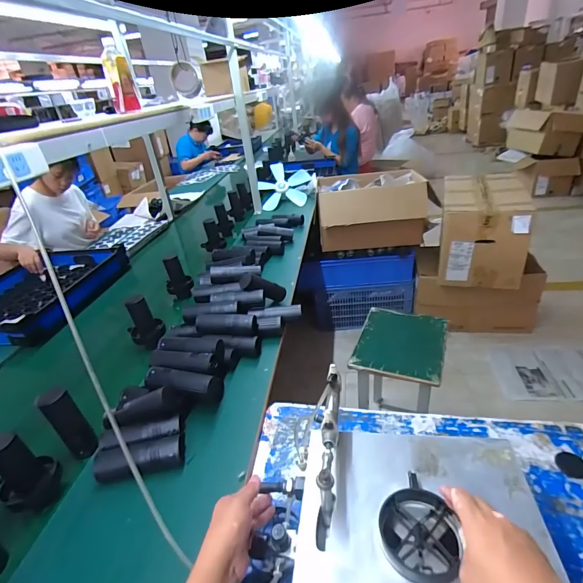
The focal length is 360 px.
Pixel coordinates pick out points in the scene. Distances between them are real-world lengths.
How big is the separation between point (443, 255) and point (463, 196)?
1.079 ft

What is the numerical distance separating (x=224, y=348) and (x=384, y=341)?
1.649 feet

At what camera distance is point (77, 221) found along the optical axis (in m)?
2.039

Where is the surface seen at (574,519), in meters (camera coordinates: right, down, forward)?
(0.458, 0.369, 0.576)

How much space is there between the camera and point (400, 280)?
210.6 centimetres

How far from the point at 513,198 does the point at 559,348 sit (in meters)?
0.828

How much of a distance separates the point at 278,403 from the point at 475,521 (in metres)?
0.540

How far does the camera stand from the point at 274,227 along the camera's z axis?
5.489 ft

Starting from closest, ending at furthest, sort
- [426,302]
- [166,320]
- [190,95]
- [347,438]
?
1. [347,438]
2. [190,95]
3. [166,320]
4. [426,302]

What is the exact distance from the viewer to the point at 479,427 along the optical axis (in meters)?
0.742

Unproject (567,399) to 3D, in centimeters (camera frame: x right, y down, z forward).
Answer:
(127.8, 50.3, 165.5)

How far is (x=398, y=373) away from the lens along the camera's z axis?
1003mm

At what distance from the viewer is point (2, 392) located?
1.095 metres

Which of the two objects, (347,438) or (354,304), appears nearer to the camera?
(347,438)

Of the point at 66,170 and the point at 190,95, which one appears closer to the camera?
the point at 190,95

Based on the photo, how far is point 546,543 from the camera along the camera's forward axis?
0.418m

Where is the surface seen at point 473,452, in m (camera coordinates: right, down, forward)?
(0.267, 0.236, 0.524)

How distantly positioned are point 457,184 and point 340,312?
985 mm

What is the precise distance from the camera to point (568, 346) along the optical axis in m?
1.883

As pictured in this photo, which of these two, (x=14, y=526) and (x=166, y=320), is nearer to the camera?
(x=14, y=526)

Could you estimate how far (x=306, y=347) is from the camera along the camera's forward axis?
213.5 centimetres

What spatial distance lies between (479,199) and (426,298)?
60.6 cm

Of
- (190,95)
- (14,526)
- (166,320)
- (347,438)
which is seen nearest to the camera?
(347,438)
